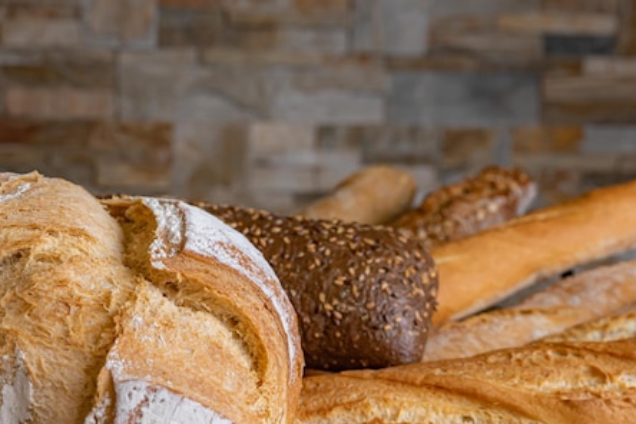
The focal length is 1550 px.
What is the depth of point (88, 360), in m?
0.805
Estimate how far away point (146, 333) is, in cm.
81.0
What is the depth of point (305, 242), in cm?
100.1
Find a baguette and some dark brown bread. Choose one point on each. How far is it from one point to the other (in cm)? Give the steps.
Baguette: at (559, 241), depth: about 115.2 cm
Dark brown bread: at (347, 287), depth: about 98.0 cm
Difference in the image plane: about 16.7 cm
Depth difference = 115.2 - 98.0 = 17.2 cm
Total distance = sqrt(difference in the image plane^2 + depth difference^2) = sqrt(16.7^2 + 17.2^2) = 24.0 cm
